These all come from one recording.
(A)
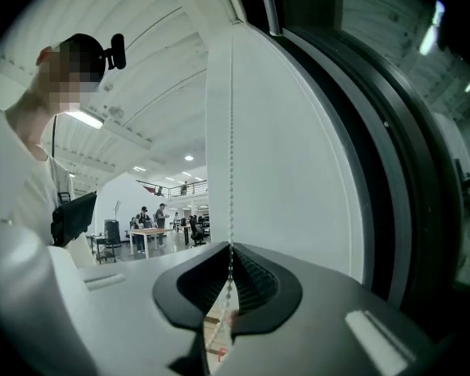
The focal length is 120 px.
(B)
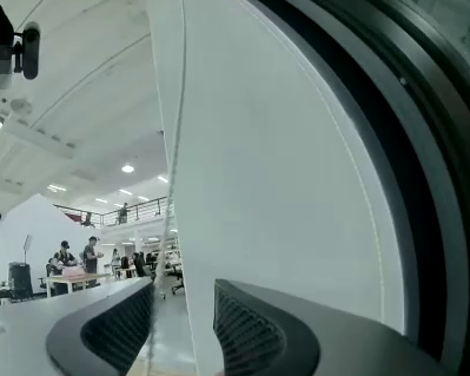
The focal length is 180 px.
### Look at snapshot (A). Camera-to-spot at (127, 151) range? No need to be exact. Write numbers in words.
seven feet

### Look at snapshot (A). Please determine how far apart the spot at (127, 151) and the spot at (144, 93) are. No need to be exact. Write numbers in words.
five feet

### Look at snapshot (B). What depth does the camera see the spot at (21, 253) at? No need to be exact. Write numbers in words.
six feet

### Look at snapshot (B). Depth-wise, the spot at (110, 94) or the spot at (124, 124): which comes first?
the spot at (110, 94)

